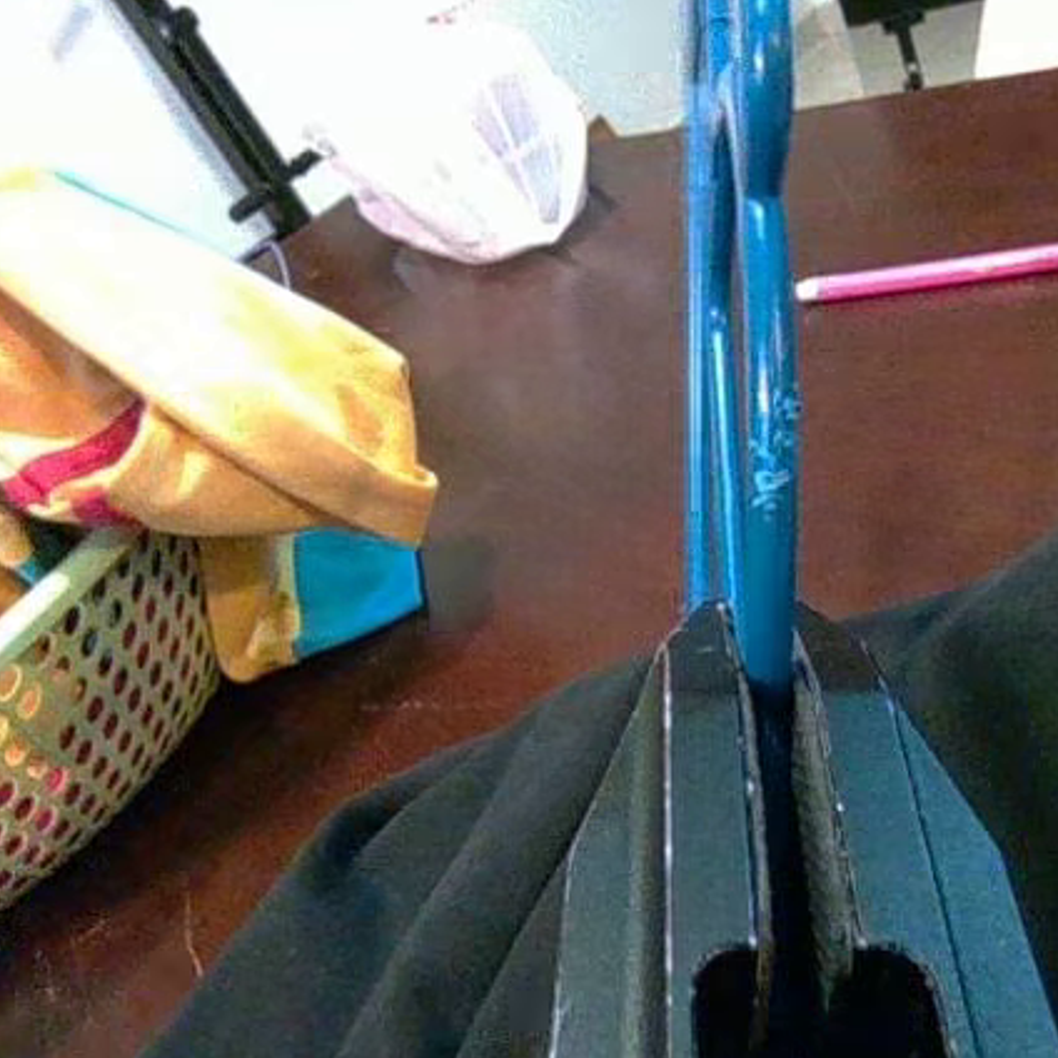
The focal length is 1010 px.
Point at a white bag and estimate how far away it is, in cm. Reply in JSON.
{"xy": [460, 163], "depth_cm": 58.2}
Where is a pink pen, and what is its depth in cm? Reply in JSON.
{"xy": [1036, 260], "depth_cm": 39.3}
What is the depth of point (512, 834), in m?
0.19
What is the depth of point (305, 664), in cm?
36.9
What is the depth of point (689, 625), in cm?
9.5
